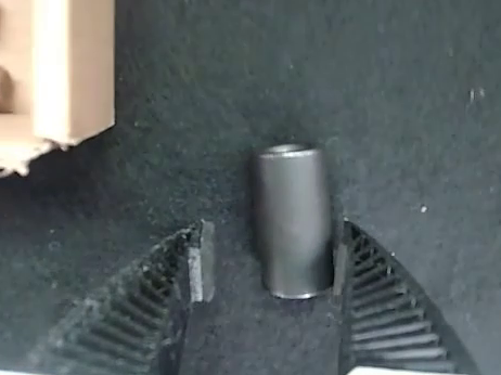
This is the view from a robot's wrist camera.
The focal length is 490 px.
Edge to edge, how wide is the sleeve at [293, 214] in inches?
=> Around 0.8 in.
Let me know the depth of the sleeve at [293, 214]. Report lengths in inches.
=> Around 5.2 in.
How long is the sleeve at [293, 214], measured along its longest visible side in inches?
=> Around 1.7 in.
